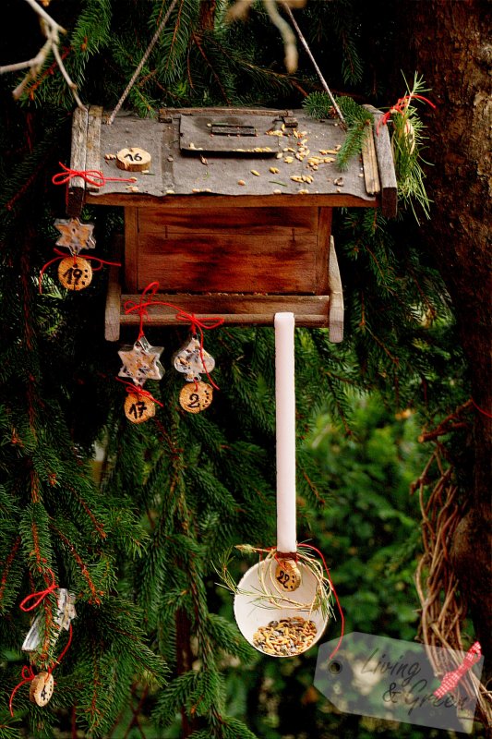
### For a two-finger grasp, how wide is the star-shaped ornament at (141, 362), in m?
0.05 metres

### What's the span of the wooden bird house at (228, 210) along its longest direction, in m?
0.33 metres

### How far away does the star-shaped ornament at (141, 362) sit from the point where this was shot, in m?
1.32 metres

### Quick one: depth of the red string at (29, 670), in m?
1.31 metres

